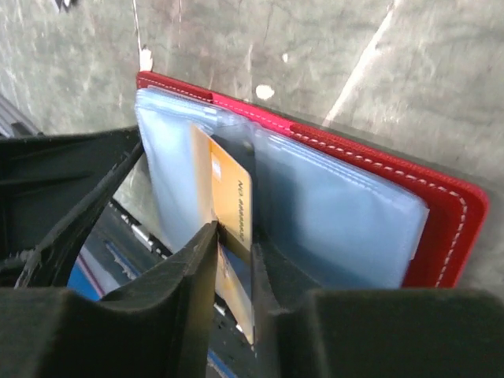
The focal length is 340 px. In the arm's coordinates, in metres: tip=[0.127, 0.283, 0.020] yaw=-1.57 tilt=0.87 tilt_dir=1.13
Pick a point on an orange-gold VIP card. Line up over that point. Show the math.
Orange-gold VIP card: at (220, 175)
Spot straight below the gripper: (251, 220)
Error right in the picture ≈ 0.004 m
Error up in the picture ≈ 0.032 m
Picture right, in the arm's axes = (cos(yaw), sin(yaw)) = (cos(-1.57), sin(-1.57)) = (0.001, -1.000)
Picture up, in the arm's axes = (-sin(yaw), cos(yaw)) = (1.000, 0.001)
Move = error right × picture right + error up × picture up = 0.004 × (0.001, -1.000) + 0.032 × (1.000, 0.001) = (0.032, -0.004) m
New position = tip + move = (0.127, 0.283) + (0.032, -0.004) = (0.159, 0.279) m
Distance to move = √(0.032² + (-0.004)²) = 0.032 m
Lined up before the move (within 0.02 m)? 0.032 ≥ 0.02, so no
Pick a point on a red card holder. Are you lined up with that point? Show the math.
Red card holder: at (457, 202)
Spot straight below the gripper: (251, 220)
Error right in the picture ≈ 0.075 m
Error up in the picture ≈ 0.046 m
Picture right, in the arm's axes = (cos(yaw), sin(yaw)) = (cos(-1.57), sin(-1.57)) = (0.001, -1.000)
Picture up, in the arm's axes = (-sin(yaw), cos(yaw)) = (1.000, 0.001)
Move = error right × picture right + error up × picture up = 0.075 × (0.001, -1.000) + 0.046 × (1.000, 0.001) = (0.046, -0.075) m
New position = tip + move = (0.127, 0.283) + (0.046, -0.075) = (0.173, 0.208) m
Distance to move = √(0.046² + (-0.075)²) = 0.088 m
Lined up (within 0.02 m)? 0.088 ≥ 0.02, so no
